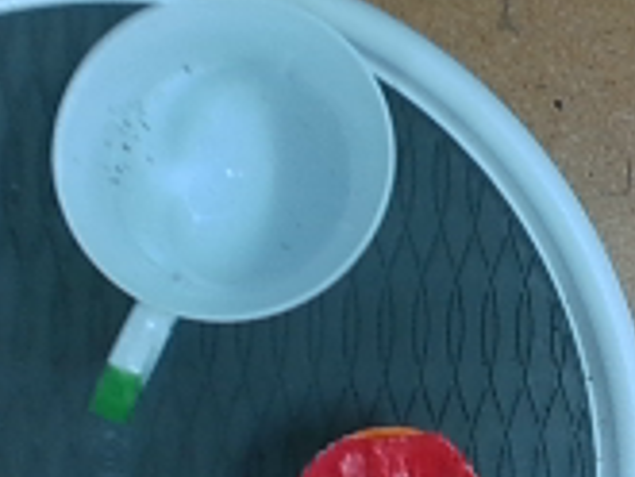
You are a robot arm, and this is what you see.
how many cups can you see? there's just one cup.
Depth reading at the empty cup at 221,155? ~32.5 cm
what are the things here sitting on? a dark, patterned round surface with a pale rim
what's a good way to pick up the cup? grip it by the handle or rim
